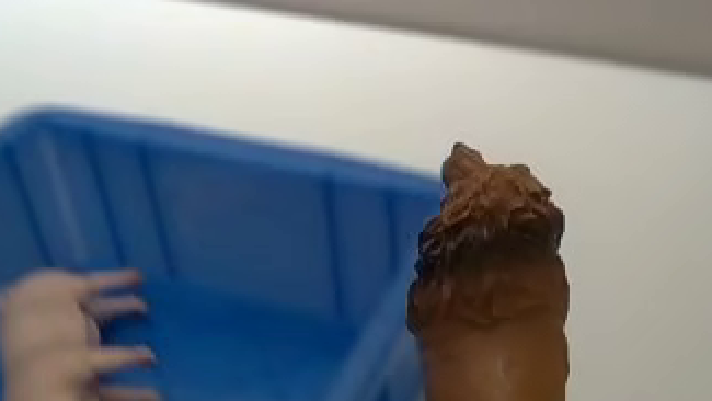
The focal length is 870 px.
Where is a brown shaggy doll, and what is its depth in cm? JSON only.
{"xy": [489, 340], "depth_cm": 16.9}
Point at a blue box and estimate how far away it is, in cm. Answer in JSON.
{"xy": [213, 215], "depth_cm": 32.5}
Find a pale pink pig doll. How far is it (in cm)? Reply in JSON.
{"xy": [60, 380], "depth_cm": 28.1}
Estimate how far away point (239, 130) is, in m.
0.459
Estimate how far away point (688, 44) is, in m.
0.515
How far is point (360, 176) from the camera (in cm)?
29.7
